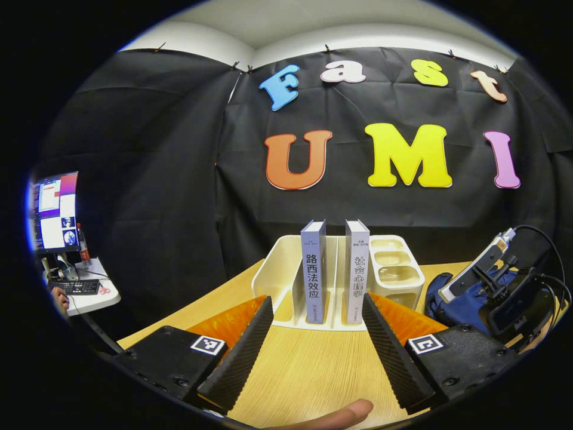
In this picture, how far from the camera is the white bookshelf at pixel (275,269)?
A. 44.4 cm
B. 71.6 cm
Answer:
A
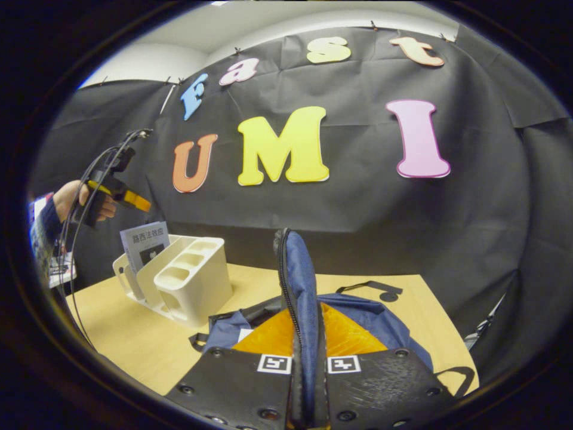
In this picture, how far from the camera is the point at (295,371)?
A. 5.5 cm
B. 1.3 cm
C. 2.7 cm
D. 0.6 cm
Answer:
A
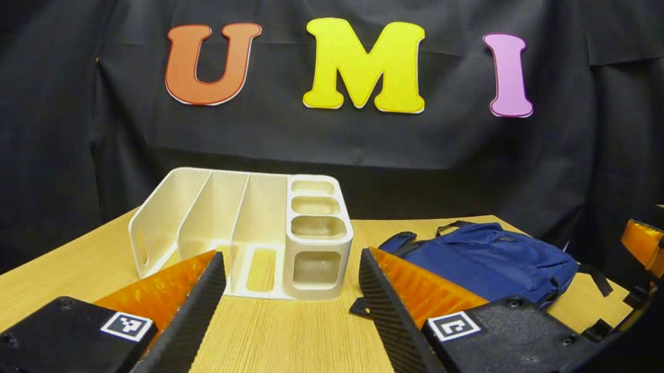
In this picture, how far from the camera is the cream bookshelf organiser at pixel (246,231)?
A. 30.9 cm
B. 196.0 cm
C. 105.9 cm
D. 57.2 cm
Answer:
D
